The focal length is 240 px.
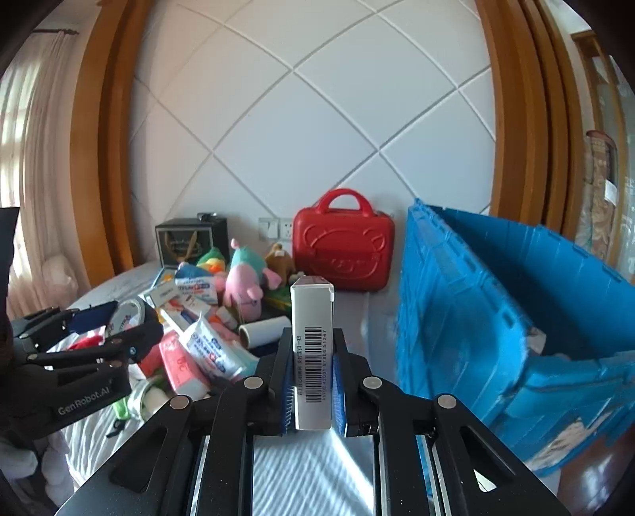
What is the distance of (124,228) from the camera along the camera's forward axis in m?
0.820

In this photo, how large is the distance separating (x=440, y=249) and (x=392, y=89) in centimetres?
72.3

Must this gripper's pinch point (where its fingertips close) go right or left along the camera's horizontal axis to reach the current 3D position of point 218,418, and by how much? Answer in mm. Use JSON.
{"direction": "left", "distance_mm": 28}

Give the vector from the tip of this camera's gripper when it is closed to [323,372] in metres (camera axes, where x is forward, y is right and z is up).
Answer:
(-0.028, 0.004, -0.008)

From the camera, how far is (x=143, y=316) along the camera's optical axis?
150 mm

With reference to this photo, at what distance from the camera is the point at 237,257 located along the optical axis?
0.558 m

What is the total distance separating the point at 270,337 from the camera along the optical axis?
1.485 ft

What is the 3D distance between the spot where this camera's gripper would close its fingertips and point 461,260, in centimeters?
14.4

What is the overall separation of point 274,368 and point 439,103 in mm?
931

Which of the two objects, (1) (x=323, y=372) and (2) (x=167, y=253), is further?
(2) (x=167, y=253)

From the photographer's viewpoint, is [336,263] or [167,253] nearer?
[336,263]

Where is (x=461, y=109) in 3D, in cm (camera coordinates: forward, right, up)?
(60.8, 53.1, 57.5)

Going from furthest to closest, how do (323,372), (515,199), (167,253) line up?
1. (167,253)
2. (515,199)
3. (323,372)

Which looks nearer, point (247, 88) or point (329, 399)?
point (329, 399)

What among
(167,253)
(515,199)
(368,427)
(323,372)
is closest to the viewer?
(368,427)

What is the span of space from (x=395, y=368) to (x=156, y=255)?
107.4cm

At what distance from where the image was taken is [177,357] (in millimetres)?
338

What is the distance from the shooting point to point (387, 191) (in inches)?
30.57

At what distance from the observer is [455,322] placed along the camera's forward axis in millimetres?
149

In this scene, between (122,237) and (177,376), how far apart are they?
0.882 m

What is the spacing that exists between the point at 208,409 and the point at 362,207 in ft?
2.179

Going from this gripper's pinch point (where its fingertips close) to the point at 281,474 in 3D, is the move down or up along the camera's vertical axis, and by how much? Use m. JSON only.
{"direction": "down", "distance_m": 0.246}

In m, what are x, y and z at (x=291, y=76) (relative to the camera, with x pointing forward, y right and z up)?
(0.643, -0.074, 0.670)

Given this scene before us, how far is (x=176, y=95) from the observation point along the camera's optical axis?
2.235ft

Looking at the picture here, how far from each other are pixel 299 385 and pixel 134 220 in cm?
115.1

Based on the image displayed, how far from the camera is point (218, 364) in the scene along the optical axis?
34.4 cm

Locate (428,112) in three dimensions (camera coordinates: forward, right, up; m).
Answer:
(0.639, 0.396, 0.545)
